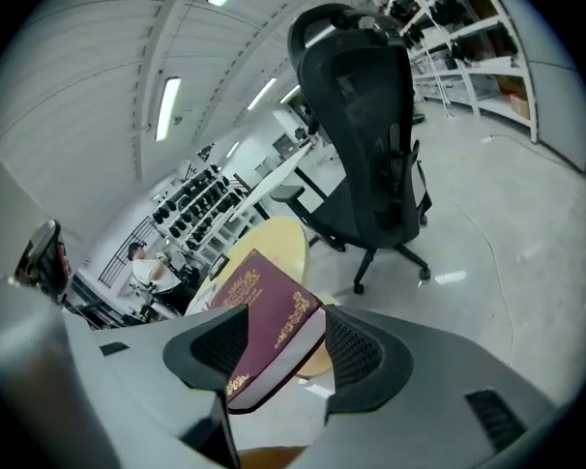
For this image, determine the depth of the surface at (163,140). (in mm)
2207 mm

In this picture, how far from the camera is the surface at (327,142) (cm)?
218.6 cm

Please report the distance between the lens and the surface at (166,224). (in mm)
2373 mm

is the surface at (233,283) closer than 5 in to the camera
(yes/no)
No

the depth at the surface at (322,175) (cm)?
268.5 cm

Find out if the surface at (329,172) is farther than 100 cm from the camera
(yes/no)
Yes

